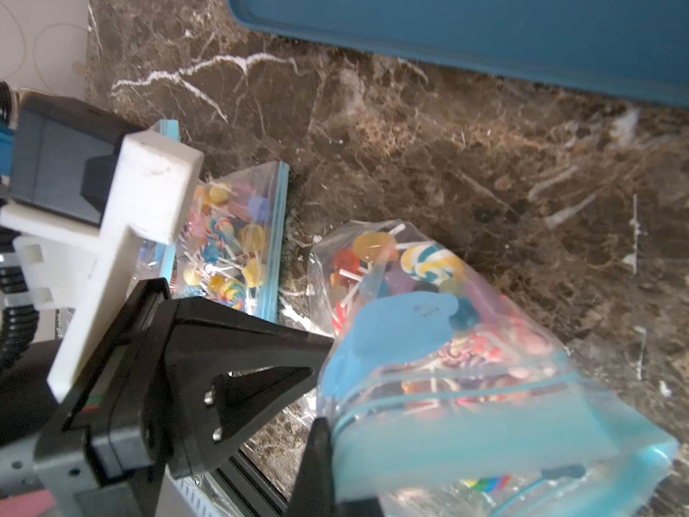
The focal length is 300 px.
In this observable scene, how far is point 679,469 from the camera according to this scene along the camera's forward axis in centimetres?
14.8

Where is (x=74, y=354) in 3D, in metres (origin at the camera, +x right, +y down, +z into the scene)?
(-0.092, 0.030, 0.098)

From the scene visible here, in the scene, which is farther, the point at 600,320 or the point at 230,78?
the point at 230,78

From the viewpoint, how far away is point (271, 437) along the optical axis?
11.22 inches

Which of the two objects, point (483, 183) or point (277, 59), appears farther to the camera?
point (277, 59)

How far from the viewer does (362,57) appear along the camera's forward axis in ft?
0.68

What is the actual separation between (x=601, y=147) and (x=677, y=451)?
0.450 ft

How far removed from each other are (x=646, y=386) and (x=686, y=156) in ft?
0.33

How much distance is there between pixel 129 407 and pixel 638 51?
24.3 cm

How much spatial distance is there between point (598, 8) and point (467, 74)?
0.06 meters

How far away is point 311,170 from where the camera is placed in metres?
0.23

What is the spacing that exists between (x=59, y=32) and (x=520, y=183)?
611mm

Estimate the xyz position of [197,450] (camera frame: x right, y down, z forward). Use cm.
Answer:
(-6.4, 7.8, 12.9)

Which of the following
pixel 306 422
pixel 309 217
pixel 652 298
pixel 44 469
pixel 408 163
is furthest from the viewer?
pixel 306 422

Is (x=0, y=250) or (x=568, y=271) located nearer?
(x=0, y=250)

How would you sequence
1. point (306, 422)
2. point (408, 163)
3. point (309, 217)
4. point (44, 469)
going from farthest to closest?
point (306, 422) > point (309, 217) > point (408, 163) > point (44, 469)

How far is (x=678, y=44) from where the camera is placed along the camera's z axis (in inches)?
5.29

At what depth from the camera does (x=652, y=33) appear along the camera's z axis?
0.14 metres

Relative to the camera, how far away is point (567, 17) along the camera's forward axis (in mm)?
151

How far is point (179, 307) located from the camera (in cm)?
14.1

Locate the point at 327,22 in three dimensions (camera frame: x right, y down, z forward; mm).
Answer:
(-13, -155, 213)

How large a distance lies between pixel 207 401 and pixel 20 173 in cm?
9.9

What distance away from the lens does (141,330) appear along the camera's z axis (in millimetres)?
126
